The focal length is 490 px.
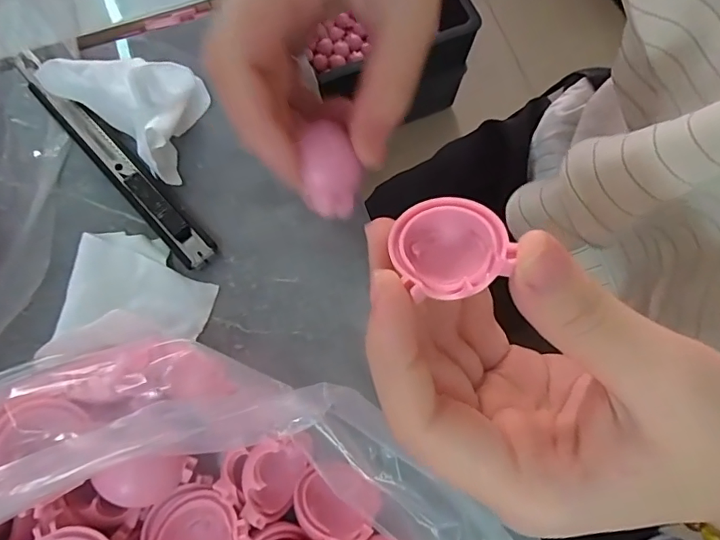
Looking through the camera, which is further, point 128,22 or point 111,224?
point 128,22

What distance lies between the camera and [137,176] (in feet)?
0.665

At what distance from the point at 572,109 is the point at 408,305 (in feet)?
1.030

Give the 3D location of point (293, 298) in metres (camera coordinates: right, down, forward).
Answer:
(-0.028, 0.012, 0.201)

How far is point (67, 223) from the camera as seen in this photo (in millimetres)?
204

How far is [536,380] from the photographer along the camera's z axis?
0.542ft

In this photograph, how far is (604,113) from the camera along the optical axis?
1.134ft

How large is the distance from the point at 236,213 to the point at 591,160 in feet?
0.498

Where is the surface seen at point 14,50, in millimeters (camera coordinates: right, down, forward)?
(-166, -106, 228)

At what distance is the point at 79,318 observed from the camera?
188 mm

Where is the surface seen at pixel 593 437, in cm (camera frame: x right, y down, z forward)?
(6.1, 4.4, 13.1)

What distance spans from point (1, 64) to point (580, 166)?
10.61 inches

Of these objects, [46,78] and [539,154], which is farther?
[539,154]

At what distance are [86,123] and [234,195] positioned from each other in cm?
7.2

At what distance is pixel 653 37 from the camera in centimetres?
22.2

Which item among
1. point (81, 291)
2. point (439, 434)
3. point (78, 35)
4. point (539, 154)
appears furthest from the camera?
point (539, 154)

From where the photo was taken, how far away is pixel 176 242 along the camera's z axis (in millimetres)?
197

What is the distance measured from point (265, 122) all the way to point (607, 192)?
0.475ft

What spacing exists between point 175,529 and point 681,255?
25.0 cm

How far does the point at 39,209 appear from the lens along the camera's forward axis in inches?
8.08

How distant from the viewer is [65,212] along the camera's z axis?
20.5 centimetres

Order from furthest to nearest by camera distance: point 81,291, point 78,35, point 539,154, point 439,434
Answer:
1. point 539,154
2. point 78,35
3. point 81,291
4. point 439,434

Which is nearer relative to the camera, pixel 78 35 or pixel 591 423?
pixel 591 423
